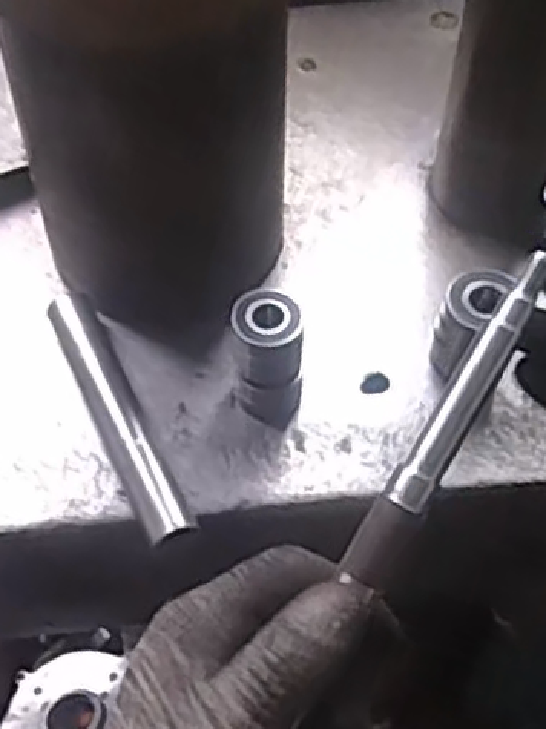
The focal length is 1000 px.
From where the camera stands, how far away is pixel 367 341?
0.533m

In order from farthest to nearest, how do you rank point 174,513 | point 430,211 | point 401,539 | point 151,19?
point 401,539
point 430,211
point 174,513
point 151,19

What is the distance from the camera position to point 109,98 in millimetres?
411

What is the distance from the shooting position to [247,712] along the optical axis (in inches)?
11.82

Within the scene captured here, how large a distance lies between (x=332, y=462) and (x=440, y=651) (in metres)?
0.394

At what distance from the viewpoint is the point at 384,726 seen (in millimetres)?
819

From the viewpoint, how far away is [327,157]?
0.608 m

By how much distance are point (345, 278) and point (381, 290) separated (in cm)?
2.1

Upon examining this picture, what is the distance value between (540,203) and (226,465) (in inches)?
9.10

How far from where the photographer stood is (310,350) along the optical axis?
530 mm

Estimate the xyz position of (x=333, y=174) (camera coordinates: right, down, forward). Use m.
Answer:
(0.036, -0.114, 0.601)

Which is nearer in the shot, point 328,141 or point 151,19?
point 151,19

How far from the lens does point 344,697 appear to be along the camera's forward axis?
0.823m

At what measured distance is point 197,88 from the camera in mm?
415

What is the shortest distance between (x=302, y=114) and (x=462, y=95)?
5.44 inches

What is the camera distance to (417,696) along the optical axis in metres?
0.819

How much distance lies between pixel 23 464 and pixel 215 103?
0.642ft

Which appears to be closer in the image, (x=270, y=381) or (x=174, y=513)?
(x=174, y=513)

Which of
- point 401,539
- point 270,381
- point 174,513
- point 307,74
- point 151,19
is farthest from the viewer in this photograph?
point 401,539

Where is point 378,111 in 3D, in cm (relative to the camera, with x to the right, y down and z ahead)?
(6.6, -16.0, 63.4)

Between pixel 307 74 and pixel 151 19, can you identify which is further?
pixel 307 74

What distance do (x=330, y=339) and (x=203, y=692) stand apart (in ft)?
0.850

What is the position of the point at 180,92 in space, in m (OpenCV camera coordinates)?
(-0.039, -0.113, 0.413)
